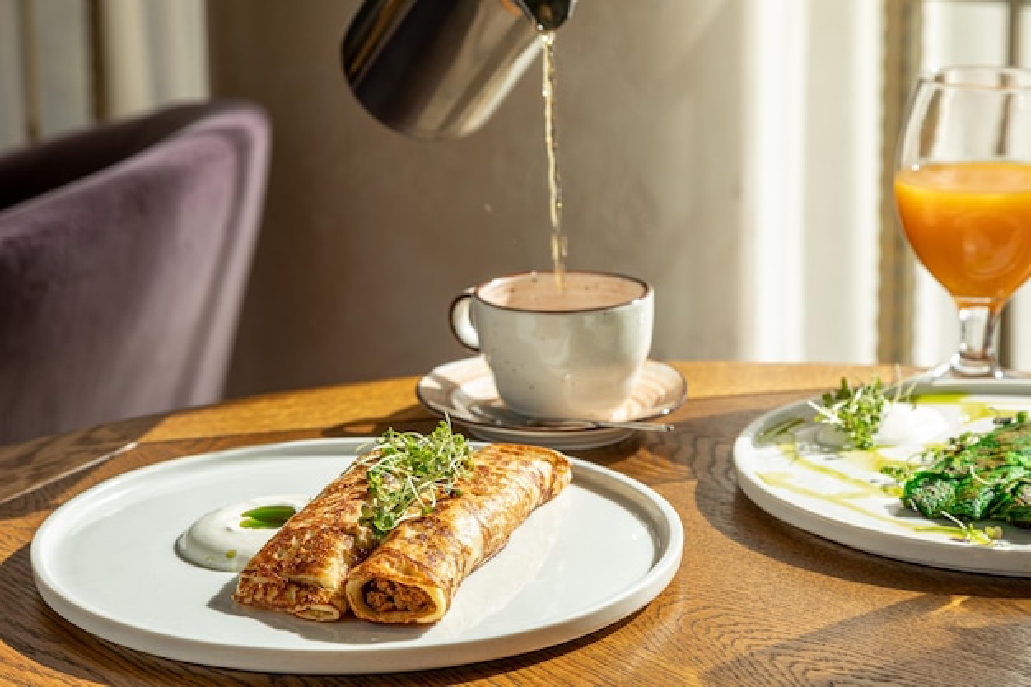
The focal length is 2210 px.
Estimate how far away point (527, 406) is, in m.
1.145
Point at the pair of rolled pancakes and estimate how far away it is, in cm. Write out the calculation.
Position in the image: (409, 552)
Edge pixels: (237, 602), (570, 480)
Apparent size = sqrt((570 - 237)^2 + (602 - 480)^2) = 355 px
Real size ≈ 14.5 cm
Depth = focal length * real size / apparent size = 2210 * 14.5 / 355 = 90.3 cm
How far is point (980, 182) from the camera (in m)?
1.208
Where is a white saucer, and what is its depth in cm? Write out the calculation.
Position in the image: (481, 389)
Edge pixels: (419, 399), (679, 406)
Apparent size = sqrt((679 - 419)^2 + (406 - 399)^2) = 260 px
Real size ≈ 14.1 cm
Depth = focal length * real size / apparent size = 2210 * 14.1 / 260 = 119.8 cm
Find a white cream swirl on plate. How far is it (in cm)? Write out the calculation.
Position in the image: (236, 531)
Edge pixels: (181, 557), (307, 496)
Apparent size = sqrt((307 - 181)^2 + (557 - 496)^2) = 140 px
Real size ≈ 6.0 cm
Depth = focal length * real size / apparent size = 2210 * 6.0 / 140 = 94.7 cm
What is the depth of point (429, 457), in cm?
96.4
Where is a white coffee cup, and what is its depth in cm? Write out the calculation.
Position in the image: (559, 340)
Edge pixels: (452, 327), (649, 350)
Apparent size = sqrt((649 - 452)^2 + (350 - 327)^2) = 198 px
Real size ≈ 10.2 cm
Depth = focal length * real size / apparent size = 2210 * 10.2 / 198 = 113.8 cm
